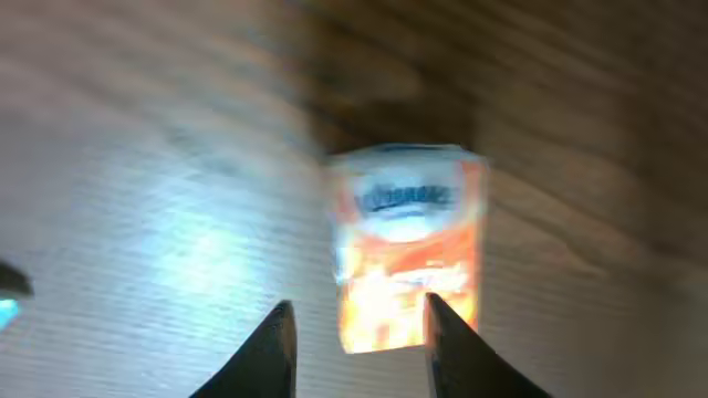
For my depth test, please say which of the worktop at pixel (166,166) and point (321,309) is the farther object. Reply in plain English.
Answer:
point (321,309)
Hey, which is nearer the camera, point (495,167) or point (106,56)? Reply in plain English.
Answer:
Point (106,56), I think.
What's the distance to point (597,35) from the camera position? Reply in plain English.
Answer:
The depth is 13.4 centimetres.
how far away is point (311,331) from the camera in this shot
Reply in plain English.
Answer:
The camera is 16.3 centimetres from point (311,331).
